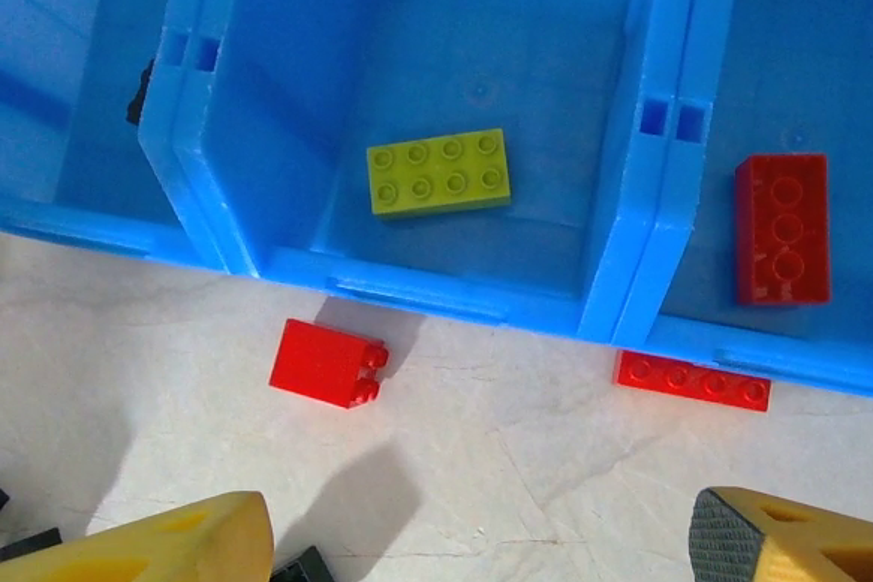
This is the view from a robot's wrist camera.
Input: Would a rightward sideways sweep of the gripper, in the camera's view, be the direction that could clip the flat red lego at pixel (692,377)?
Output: yes
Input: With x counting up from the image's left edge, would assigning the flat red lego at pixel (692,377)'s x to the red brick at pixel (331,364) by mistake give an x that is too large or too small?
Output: too large
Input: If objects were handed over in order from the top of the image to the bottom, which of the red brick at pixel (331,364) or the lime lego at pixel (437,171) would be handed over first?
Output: the lime lego
